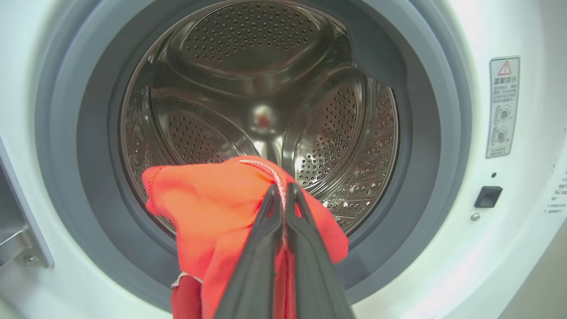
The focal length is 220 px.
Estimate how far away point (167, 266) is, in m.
0.201
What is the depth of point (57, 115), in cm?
12.5
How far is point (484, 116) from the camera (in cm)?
14.2
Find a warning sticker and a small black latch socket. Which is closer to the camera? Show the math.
Warning sticker: pixel (502, 106), depth ≈ 14.0 cm
Small black latch socket: pixel (487, 197), depth ≈ 16.6 cm
Comparison: 14.0 < 16.6
Closer to the camera: warning sticker
